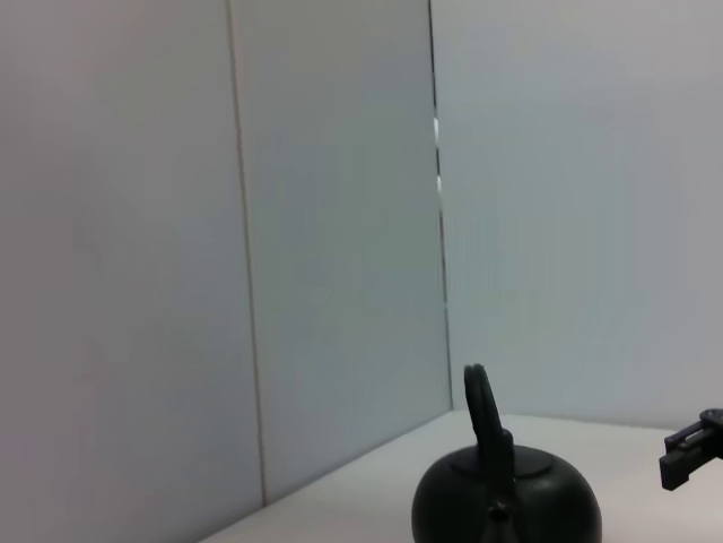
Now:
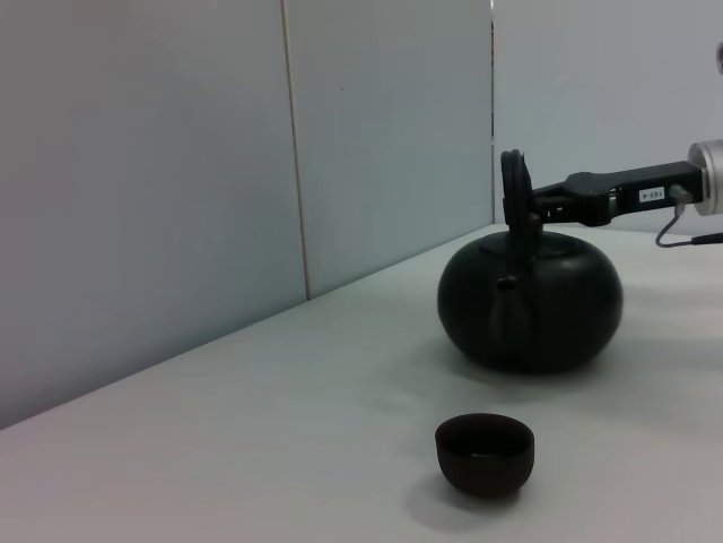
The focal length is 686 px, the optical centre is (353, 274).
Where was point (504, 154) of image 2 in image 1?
[467, 368]
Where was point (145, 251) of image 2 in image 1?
[94, 467]
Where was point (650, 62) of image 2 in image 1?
[593, 259]
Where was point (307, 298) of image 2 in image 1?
[264, 502]
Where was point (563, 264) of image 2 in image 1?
[541, 483]
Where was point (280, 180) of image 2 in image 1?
[241, 379]
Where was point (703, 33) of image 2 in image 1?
[640, 234]
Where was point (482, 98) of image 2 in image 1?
[437, 288]
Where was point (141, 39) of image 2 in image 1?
[109, 250]
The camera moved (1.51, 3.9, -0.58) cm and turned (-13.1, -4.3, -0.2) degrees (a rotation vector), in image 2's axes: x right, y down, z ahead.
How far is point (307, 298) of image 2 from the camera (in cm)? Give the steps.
Match in image 1: (264, 502)
Lens distortion: small
Without the rotation = (264, 502) rotated by (13.1, 4.3, 0.2) degrees = (319, 336)
Parallax in y = 336 - 298 = 38 px
Pixels from centre = 336 - 274 = 62 px
Depth = (focal length × move down - pixels from centre × move ahead) / parallax = (686 × 3.9 - 62 × (-0.58)) / 38 = (2675.4 - (-35.96)) / 38 = 2711.36 / 38 = 71.4 cm
